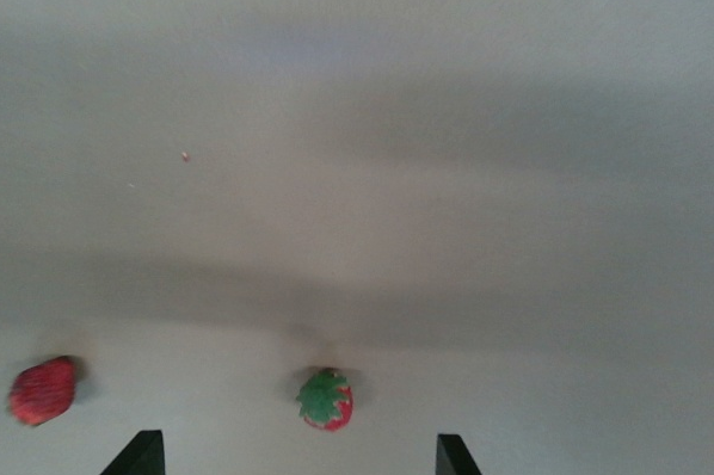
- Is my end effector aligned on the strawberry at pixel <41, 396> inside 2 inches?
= no
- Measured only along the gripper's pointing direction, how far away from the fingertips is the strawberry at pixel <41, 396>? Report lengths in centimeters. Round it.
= 9
